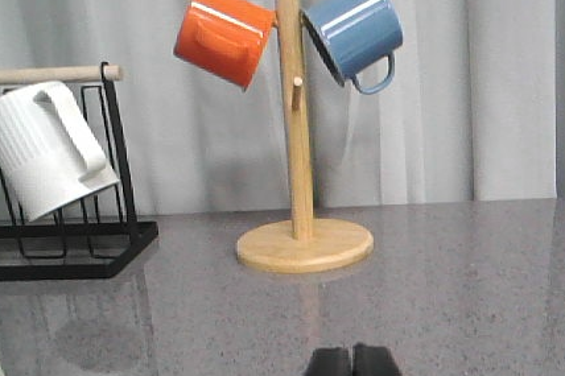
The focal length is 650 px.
Prompt: How much is the width of the cup at (x=49, y=153)? Answer in cm.
Response: About 7.7 centimeters

